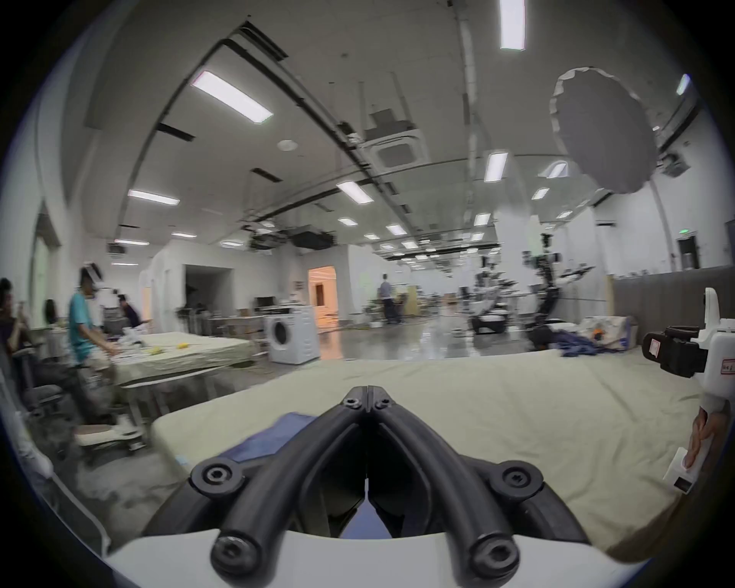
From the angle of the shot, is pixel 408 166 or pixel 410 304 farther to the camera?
pixel 410 304

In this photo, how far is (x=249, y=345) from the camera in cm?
159.9

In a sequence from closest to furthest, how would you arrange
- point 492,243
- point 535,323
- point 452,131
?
point 535,323
point 452,131
point 492,243

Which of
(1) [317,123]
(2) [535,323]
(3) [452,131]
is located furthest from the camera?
(3) [452,131]

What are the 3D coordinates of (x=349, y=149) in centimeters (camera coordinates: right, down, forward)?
(-33.2, -267.1, 340.8)

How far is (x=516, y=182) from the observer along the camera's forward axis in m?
5.014

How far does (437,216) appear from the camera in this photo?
26.786 ft

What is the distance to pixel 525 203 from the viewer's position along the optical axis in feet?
16.188

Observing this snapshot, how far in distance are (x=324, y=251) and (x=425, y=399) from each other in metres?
7.668

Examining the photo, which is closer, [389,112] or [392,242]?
[389,112]

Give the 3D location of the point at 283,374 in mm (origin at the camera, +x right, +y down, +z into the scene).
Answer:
(-1042, 983, 2462)

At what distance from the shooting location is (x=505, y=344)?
2.904 meters

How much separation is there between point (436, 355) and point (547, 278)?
1.908m

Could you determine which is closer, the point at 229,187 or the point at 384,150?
the point at 384,150

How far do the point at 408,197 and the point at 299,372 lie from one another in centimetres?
781.4

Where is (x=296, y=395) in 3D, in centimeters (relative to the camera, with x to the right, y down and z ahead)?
(-29.6, 41.8, 81.2)

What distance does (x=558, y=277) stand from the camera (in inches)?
78.38

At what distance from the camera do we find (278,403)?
2.368 feet

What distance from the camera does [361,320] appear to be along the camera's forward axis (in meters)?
7.257

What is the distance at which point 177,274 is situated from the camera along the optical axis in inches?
180.67

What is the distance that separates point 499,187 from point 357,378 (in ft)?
23.168

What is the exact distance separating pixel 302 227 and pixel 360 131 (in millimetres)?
3659

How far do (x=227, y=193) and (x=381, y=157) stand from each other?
5.510 meters
